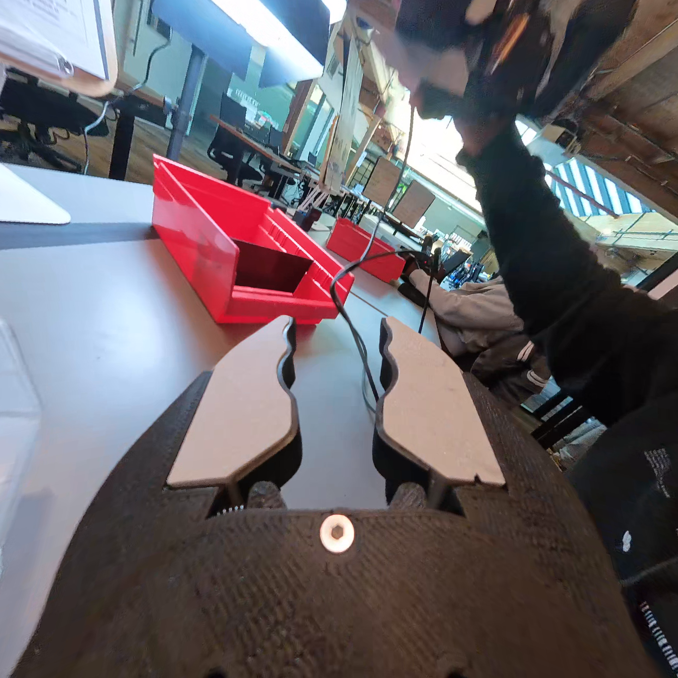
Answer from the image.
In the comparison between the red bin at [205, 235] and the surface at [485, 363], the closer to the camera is the red bin at [205, 235].
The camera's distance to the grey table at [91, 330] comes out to 0.255 metres.
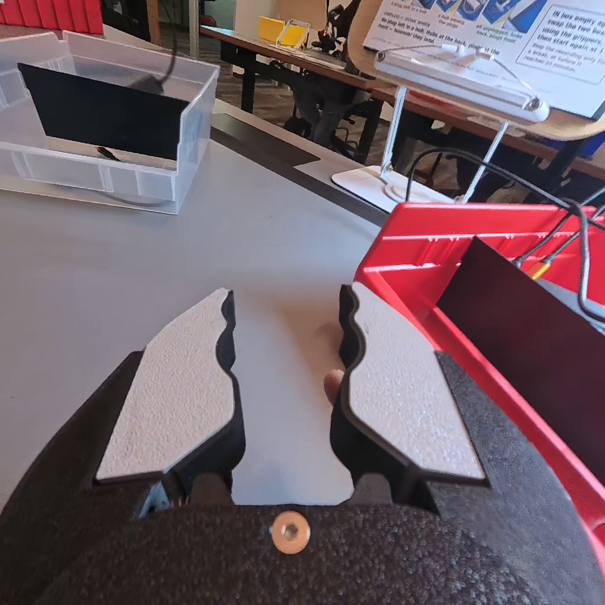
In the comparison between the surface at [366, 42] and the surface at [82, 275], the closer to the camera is the surface at [82, 275].
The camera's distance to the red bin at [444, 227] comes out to 0.250 metres.
